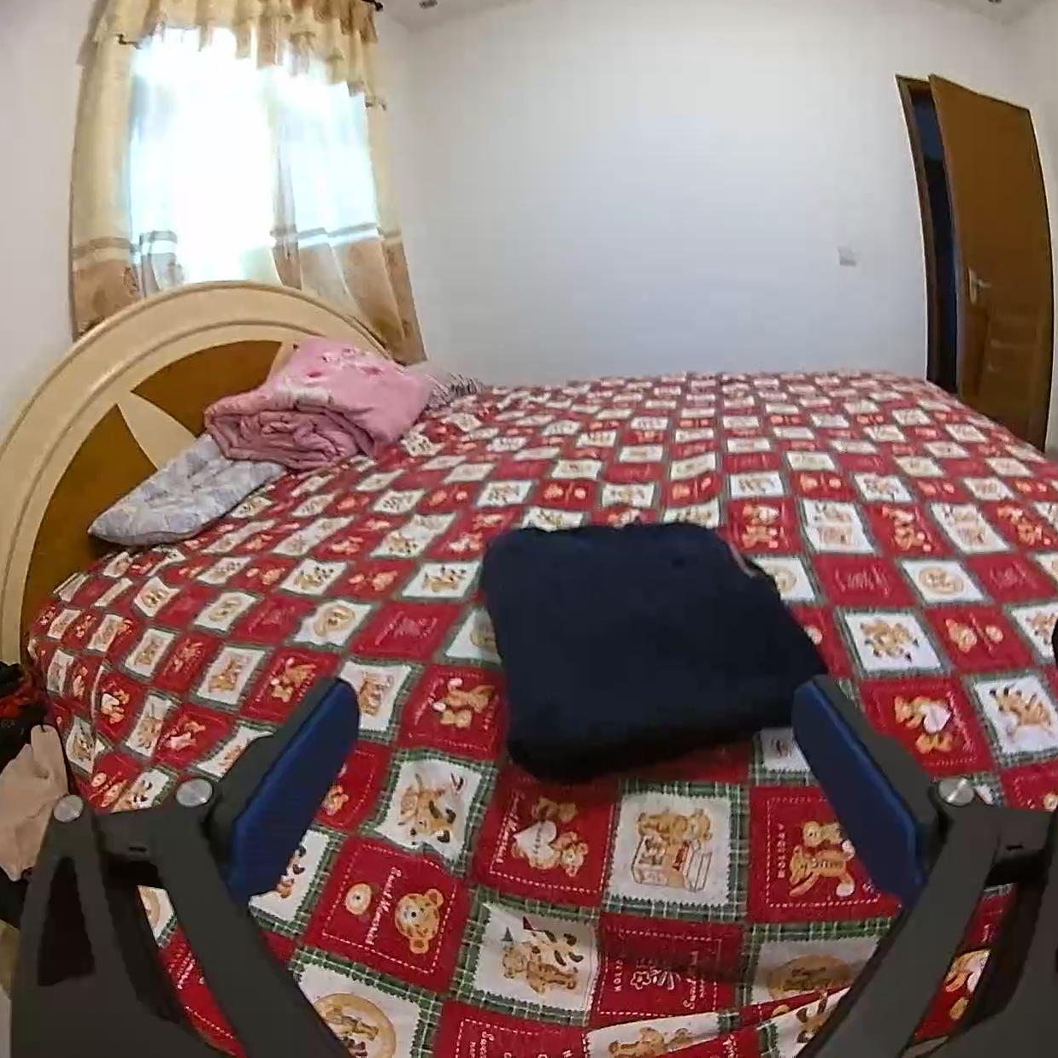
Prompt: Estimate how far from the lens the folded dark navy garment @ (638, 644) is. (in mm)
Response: about 366 mm

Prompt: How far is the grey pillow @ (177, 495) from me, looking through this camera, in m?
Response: about 0.927 m

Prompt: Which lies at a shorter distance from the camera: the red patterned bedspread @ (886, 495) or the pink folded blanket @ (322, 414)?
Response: the red patterned bedspread

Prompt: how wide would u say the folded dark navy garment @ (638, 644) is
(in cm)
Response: about 20.8 cm

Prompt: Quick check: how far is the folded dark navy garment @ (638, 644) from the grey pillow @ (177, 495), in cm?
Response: about 109.8 cm

